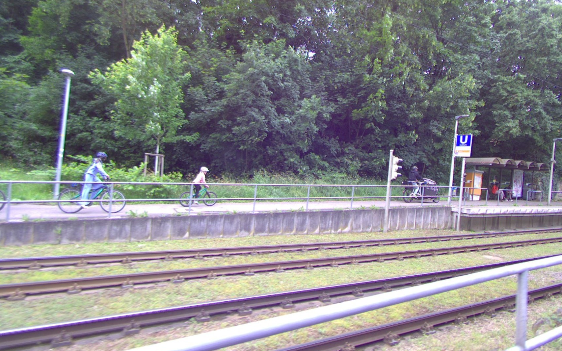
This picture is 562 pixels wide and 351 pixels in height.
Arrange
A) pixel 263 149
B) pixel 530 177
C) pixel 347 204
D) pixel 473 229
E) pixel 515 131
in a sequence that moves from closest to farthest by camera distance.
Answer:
pixel 347 204 → pixel 473 229 → pixel 263 149 → pixel 515 131 → pixel 530 177

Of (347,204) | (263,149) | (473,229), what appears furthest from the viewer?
(263,149)

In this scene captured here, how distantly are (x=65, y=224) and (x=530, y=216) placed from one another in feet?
72.6

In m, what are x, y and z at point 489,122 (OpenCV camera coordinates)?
(16.90, -4.14, 25.49)

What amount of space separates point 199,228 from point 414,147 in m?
15.9

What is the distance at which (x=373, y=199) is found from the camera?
1514 centimetres

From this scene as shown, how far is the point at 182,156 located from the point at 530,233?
18.4 m

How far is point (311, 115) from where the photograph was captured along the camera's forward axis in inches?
610

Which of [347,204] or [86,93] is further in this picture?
[86,93]

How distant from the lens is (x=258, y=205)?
37.1 ft

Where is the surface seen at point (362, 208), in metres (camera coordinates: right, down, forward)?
(3.13, 1.23, 12.36)

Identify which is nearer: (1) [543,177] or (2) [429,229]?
(2) [429,229]

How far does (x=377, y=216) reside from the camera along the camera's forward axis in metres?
12.8

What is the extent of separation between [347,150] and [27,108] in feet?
65.3

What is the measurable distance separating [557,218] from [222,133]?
2126 centimetres

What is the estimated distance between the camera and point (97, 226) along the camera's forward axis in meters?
8.30

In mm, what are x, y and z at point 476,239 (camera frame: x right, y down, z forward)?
(7363, 2303, 11888)

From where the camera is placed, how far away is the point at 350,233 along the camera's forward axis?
11.4 meters

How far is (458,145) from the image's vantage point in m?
15.3

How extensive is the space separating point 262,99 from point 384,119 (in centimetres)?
932

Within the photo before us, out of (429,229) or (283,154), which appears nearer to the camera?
(429,229)

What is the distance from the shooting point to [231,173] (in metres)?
17.4

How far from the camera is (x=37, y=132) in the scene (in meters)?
22.7
